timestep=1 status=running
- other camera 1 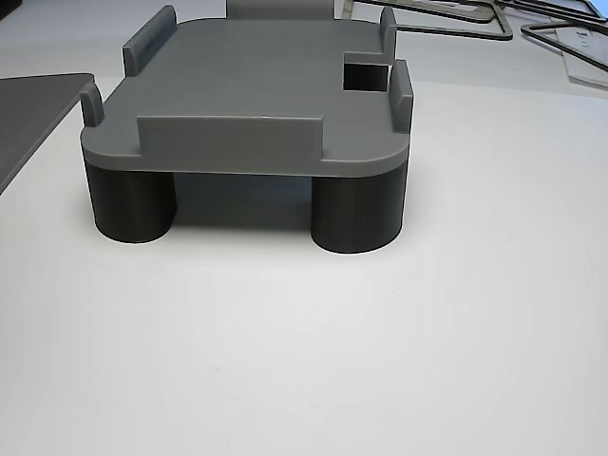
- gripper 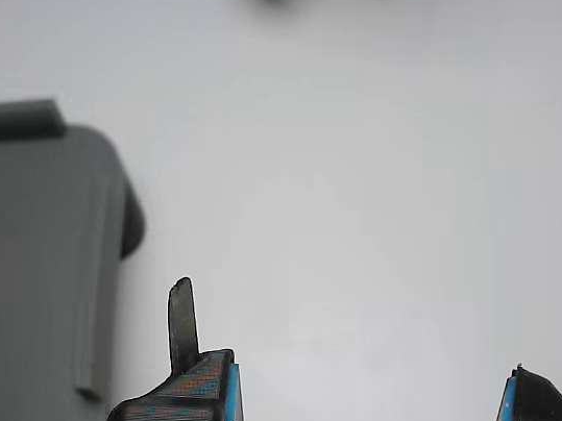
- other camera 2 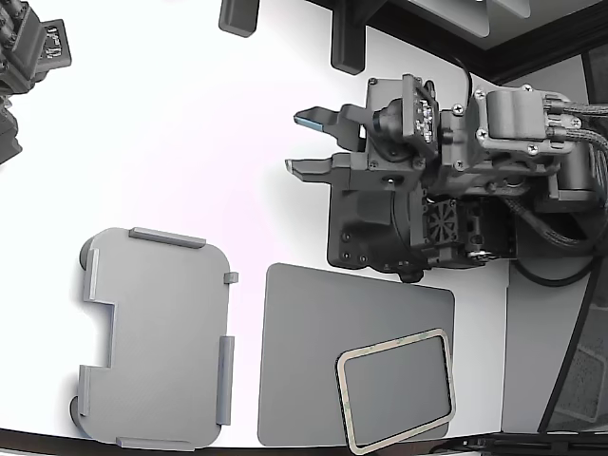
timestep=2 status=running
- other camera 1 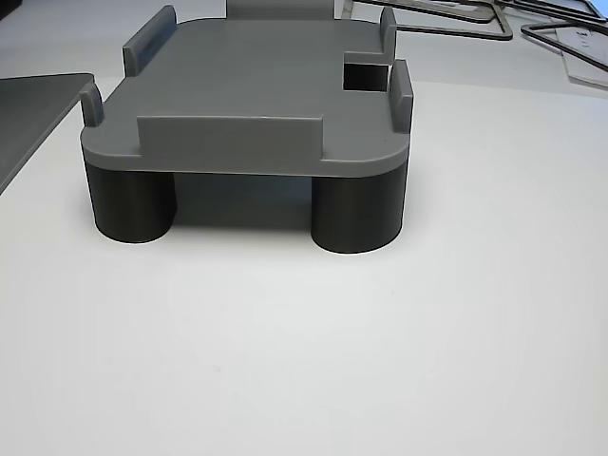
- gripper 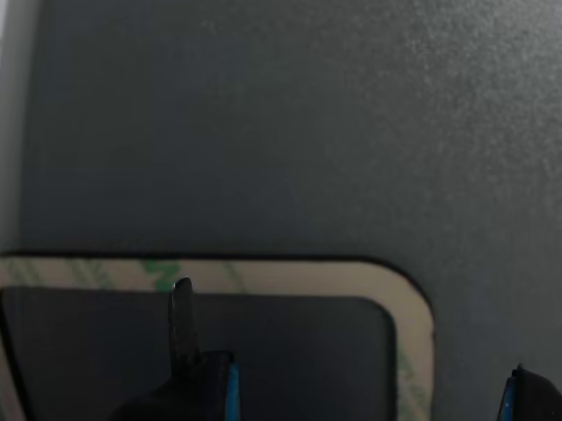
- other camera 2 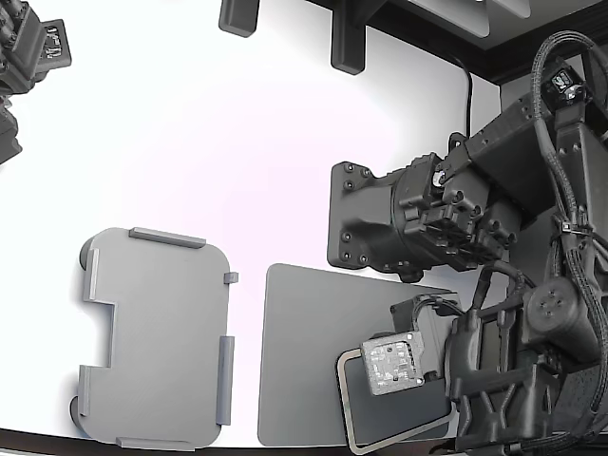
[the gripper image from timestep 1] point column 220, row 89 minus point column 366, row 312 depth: 0.061 m.
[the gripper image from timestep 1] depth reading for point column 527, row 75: 0.391 m.
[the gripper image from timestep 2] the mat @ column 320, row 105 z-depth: 0.194 m.
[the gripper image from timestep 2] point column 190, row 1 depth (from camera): 0.191 m.
